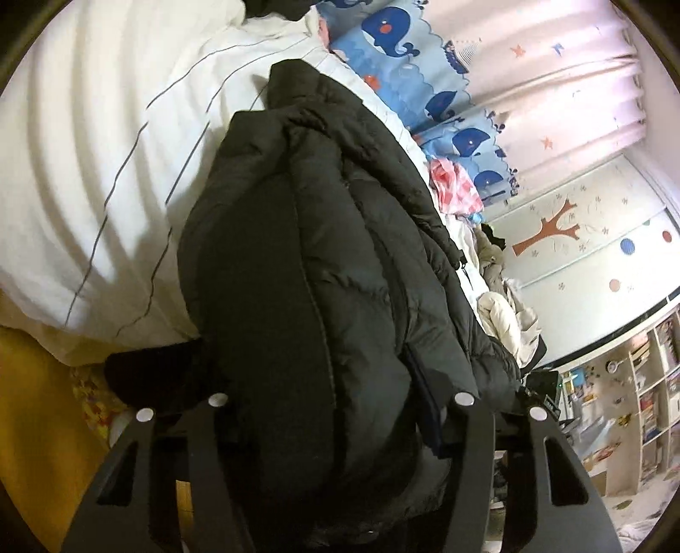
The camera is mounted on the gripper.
Depth reading at the spot at [444, 198]? I need it in cm.
103.2 cm
How far back from the lens is the spot at [294, 441]? I need it in cm.
7.4 cm
Distance of the spot at [498, 96] from the lens? I need it in cm.
91.2 cm
How far away does the spot at [222, 179] sit from the point where this was shot? I need it in cm.
13.5 cm
Is the spot at [216, 207] at less than 5.4 cm from the camera? True or false?
false
Find the distance between the spot at [310, 221] and the camera. I need it in cm.
12.6 cm
What's the range from the camera to the spot at [245, 187]? I need it in cm.
13.8 cm
